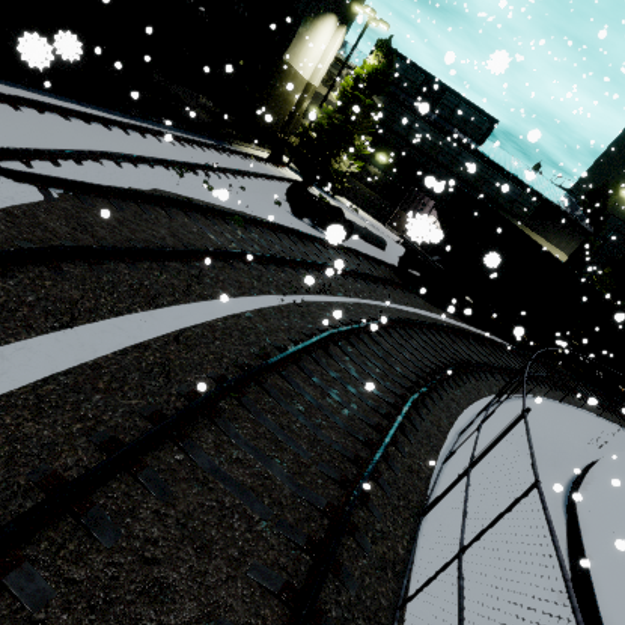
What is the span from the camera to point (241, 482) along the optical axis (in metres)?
4.99

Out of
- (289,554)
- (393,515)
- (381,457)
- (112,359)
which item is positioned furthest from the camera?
(381,457)

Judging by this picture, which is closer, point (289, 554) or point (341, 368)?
point (289, 554)

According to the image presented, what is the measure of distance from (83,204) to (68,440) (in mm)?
5830

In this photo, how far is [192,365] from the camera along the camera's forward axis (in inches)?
251

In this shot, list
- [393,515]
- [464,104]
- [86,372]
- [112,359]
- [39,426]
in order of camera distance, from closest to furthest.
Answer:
[39,426]
[86,372]
[112,359]
[393,515]
[464,104]

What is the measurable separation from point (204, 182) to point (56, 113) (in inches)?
168

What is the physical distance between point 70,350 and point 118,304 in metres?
1.41

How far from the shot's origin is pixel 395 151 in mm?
36447

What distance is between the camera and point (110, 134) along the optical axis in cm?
1372

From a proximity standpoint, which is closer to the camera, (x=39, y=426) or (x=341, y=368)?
(x=39, y=426)

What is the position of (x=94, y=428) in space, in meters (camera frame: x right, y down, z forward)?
(-2.08, 1.11, 4.45)

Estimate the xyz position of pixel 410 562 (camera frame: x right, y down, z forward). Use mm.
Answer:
(1163, 2995, 5527)

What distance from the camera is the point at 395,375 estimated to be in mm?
10617

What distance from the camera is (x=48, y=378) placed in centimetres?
484

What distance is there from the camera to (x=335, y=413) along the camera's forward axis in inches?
296

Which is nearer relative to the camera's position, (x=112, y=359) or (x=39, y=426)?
(x=39, y=426)

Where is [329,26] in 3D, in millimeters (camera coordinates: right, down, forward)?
(949, -17255, 31158)

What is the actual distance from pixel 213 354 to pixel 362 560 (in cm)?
344

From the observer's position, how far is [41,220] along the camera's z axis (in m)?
7.35

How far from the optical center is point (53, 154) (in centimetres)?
934

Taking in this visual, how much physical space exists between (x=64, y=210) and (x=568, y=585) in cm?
844

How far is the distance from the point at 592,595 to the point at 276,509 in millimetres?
5821
